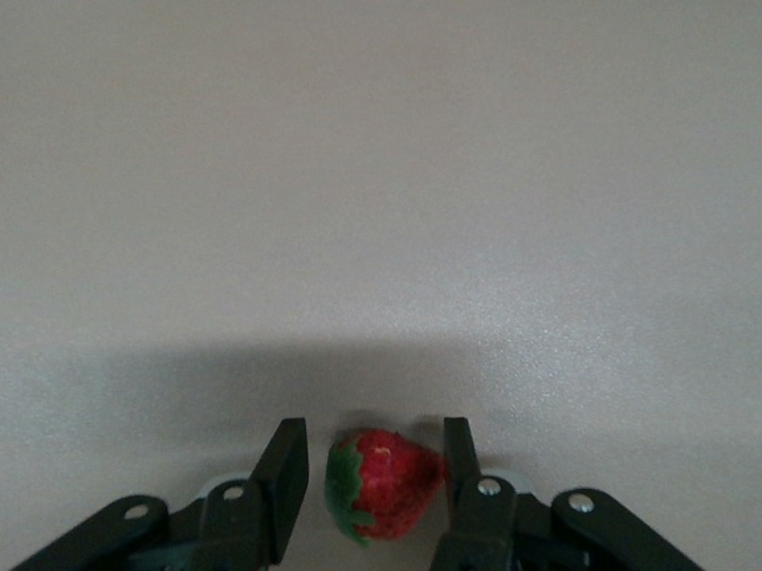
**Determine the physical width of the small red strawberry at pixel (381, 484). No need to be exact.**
0.03 m

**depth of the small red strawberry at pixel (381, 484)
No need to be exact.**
0.14 m

